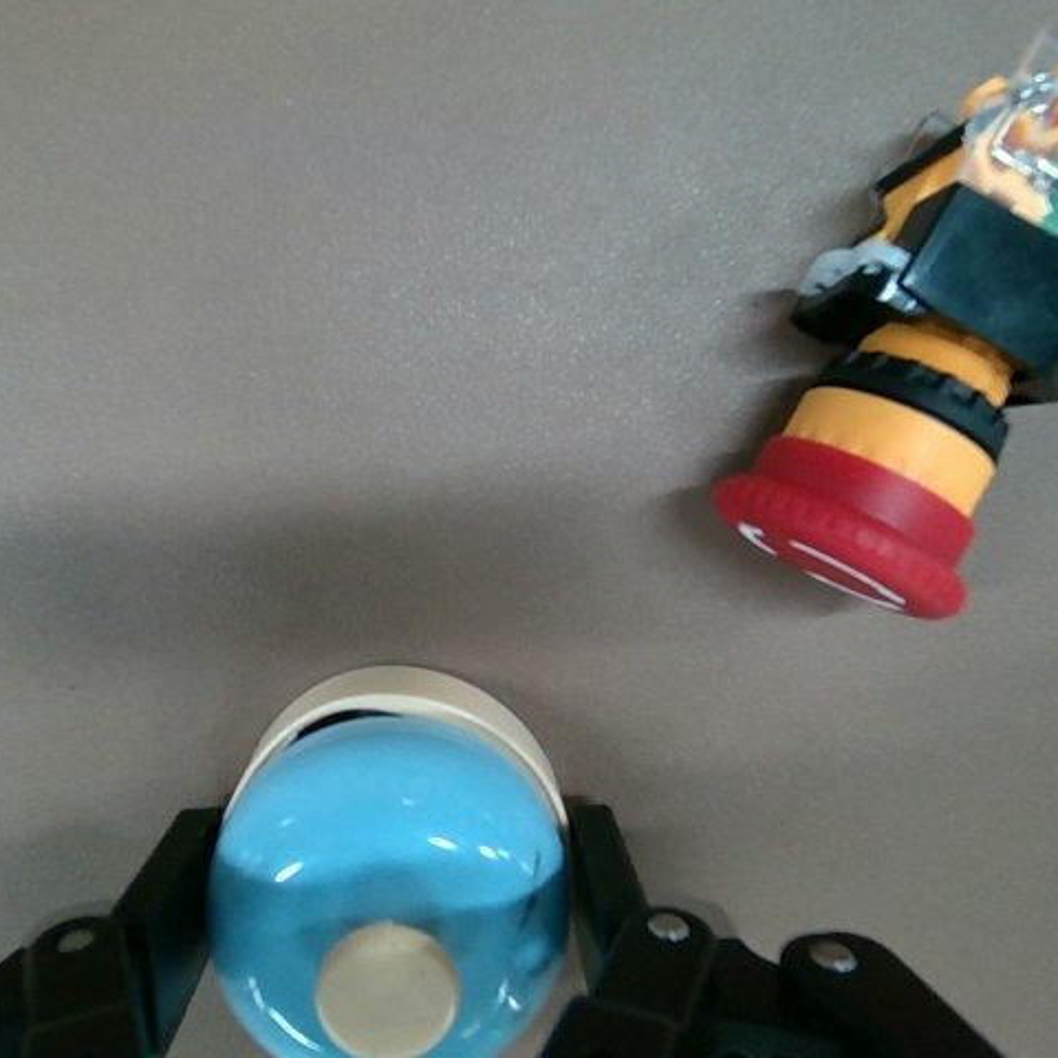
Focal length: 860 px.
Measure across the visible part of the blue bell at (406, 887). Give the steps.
Physical span ≈ 5.6 cm
Opposite edges: (208, 887), (569, 887)
Apparent span = 569 - 208 = 361 px
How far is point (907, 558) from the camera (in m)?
0.113
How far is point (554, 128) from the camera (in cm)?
14.0
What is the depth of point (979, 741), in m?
0.151
